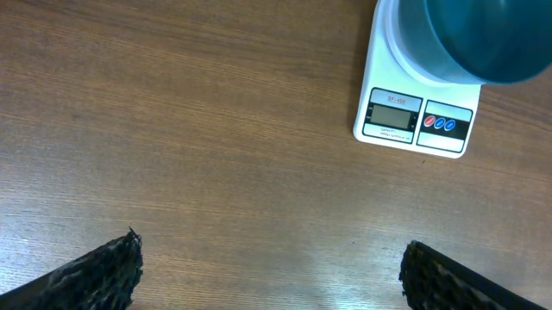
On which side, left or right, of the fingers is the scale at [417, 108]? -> right
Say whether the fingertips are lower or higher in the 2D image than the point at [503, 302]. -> higher
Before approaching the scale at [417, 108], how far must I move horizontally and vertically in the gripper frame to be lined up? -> 0.167 m right, then 0.023 m down
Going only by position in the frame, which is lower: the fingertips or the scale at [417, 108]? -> the fingertips
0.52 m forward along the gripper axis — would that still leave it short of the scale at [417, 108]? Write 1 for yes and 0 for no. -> 0
